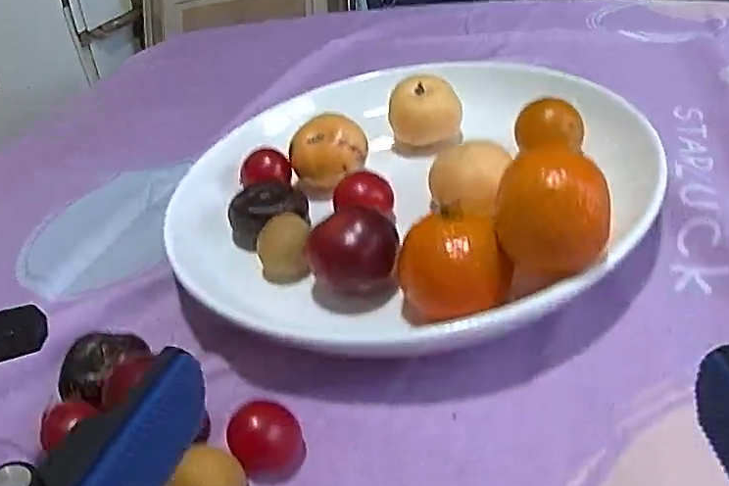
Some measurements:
Operator: Which is safer from a crop that removes the top part of the photo, the small tan round fruit located at (421,109) or the small red tomato located at (362,188)?
[A] the small red tomato [B] the small tan round fruit
Robot: A
Operator: If the plate located at (193,259) were shoved to the left across the picture, would it head toward the edge or the middle?
[A] the middle [B] the edge
Robot: B
